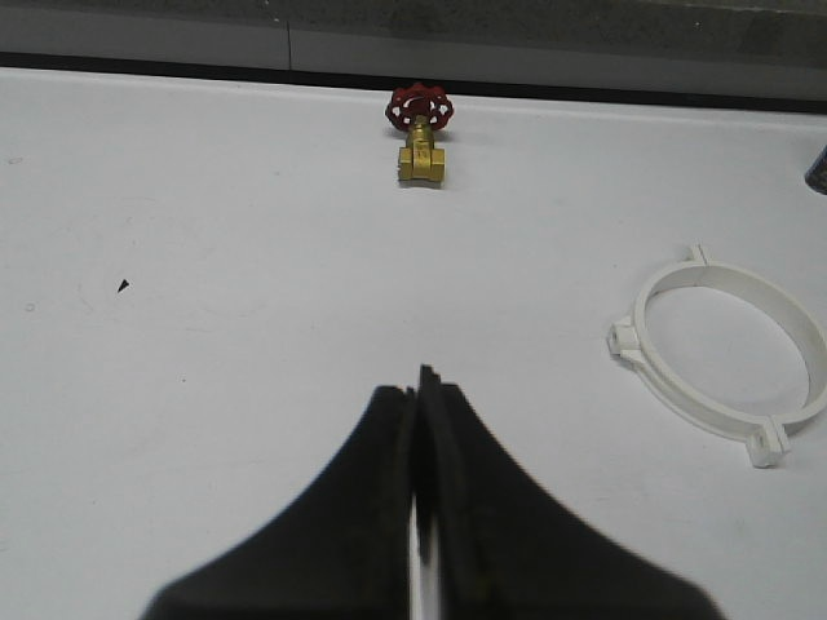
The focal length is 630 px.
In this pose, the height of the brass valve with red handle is 1.6 in.
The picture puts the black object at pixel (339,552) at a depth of 2.6 in.
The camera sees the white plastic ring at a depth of 13.6 in.
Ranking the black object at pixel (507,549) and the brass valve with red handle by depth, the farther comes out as the brass valve with red handle.
